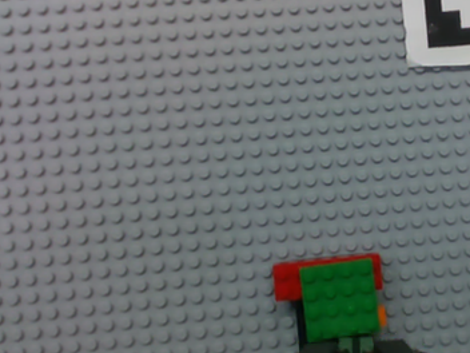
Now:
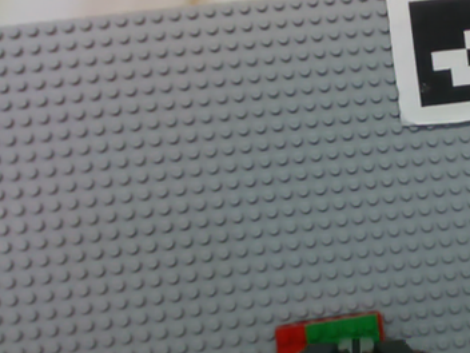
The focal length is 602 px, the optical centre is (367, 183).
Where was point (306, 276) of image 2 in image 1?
[305, 215]
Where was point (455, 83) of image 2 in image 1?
[464, 25]
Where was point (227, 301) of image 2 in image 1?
[225, 237]
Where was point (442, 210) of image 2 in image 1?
[445, 154]
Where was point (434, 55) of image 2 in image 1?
out of view
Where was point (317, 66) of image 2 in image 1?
[323, 2]
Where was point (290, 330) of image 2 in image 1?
[287, 269]
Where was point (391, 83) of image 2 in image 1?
[399, 23]
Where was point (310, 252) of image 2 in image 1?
[310, 191]
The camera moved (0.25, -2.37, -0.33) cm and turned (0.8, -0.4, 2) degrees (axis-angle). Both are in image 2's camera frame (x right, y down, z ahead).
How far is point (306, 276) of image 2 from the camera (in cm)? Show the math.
In image 1: (305, 215)
Lens distortion: small
Corrected for the turn = (305, 215) rotated by (-0.8, 0.4, -2) degrees = (310, 225)
Disparity in y = 225 - 276 = -51 px
Pixels from centre = 225 - 183 = 42 px
Depth = (focal length * move down - pixels from centre * move ahead) / disparity = (602 * (-2.37) - 42 * (-0.33)) / (-51) = (-1426.74 - (-13.86)) / (-51) = -1412.88 / (-51) = 27.7 cm
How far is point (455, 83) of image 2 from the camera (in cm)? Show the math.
In image 1: (464, 25)
Lens distortion: small
Corrected for the turn = (464, 25) rotated by (-0.8, 0.4, -2) degrees = (463, 30)
Disparity in y = 30 - 83 = -53 px
Pixels from centre = 30 - 183 = -153 px
Depth = (focal length * move down - pixels from centre * move ahead) / disparity = (602 * (-2.37) - (-153) * (-0.33)) / (-53) = (-1426.74 - 50.49) / (-53) = -1477.23 / (-53) = 27.9 cm
